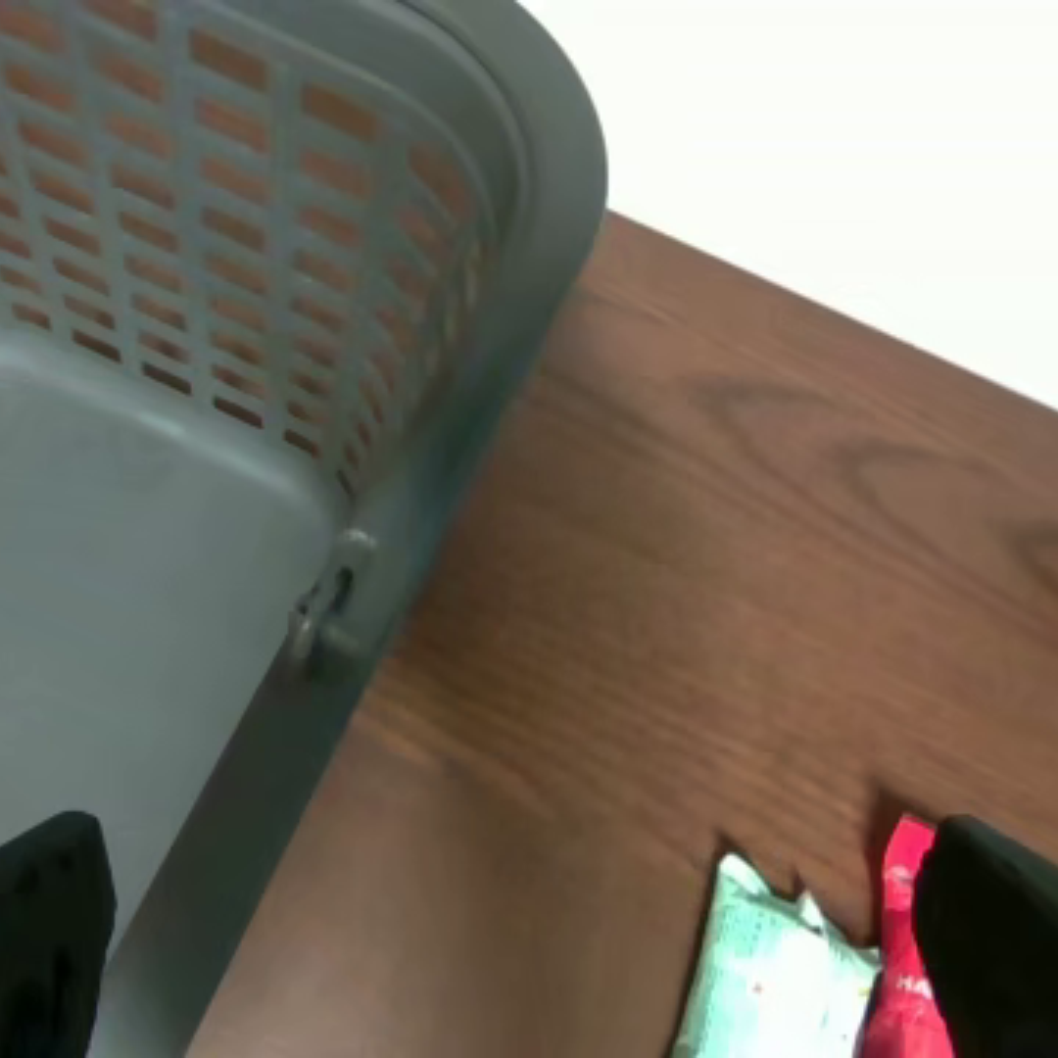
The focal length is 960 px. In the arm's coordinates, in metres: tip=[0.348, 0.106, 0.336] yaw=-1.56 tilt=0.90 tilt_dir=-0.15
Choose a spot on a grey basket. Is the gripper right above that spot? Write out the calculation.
Grey basket: pixel (66, 283)
Going straight down, the gripper lands at: (331, 941)
Offset right in the picture ≈ -0.141 m
Offset up in the picture ≈ 0.259 m
Picture right, in the arm's axes = (cos(yaw), sin(yaw)) = (cos(-1.56), sin(-1.56)) = (0.011, -1.000)
Picture up, in the arm's axes = (-sin(yaw), cos(yaw)) = (1.000, 0.011)
Move = offset right · picture right + offset up · picture up = -0.141 · (0.011, -1.000) + 0.259 · (1.000, 0.011) = (0.257, 0.144) m
Goal = tip + move = (0.348, 0.106) + (0.257, 0.144) = (0.605, 0.250) m
Distance to move = √(0.257² + 0.144²) = 0.295 m
Lined up (within 0.02 m)? 0.295 ≥ 0.02, so no
